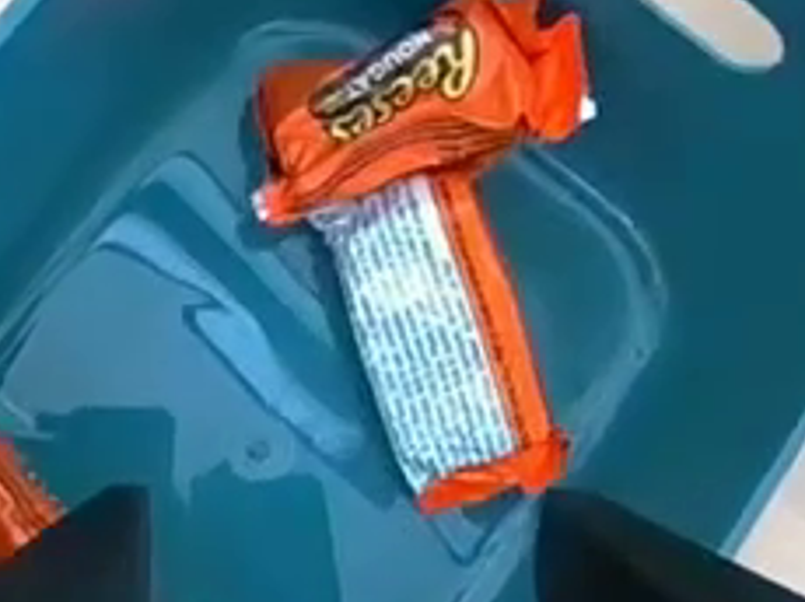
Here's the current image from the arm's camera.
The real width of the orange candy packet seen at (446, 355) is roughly three centimetres.
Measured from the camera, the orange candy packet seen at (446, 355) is twenty-two centimetres away.
